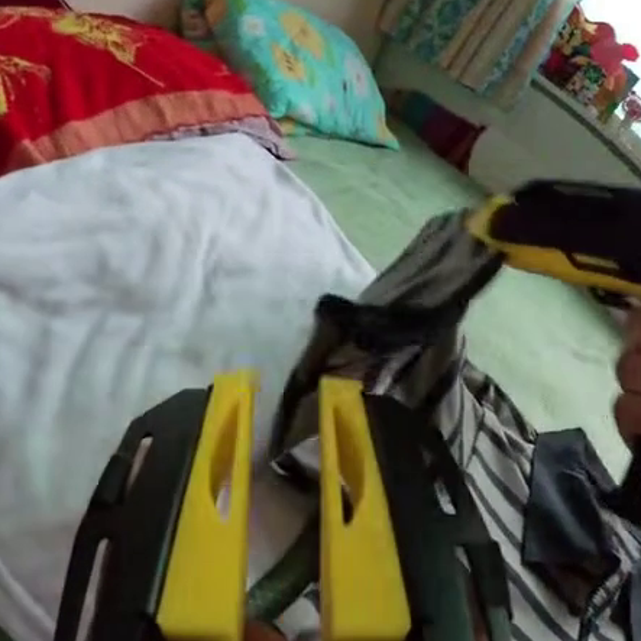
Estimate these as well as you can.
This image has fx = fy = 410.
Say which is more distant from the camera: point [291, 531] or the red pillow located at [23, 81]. The red pillow located at [23, 81]
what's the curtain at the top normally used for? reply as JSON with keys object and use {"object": "curtain", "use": "covering a window to block light and give privacy"}
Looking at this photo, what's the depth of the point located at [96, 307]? 24.1 cm
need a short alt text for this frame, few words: Grippers handling striped clothing on a bed
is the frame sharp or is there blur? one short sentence The image is somewhat soft, with visible blur on the gripper at the right.
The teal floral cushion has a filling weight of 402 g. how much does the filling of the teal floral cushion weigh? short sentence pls The filling of the teal floral cushion weighs 402 g.
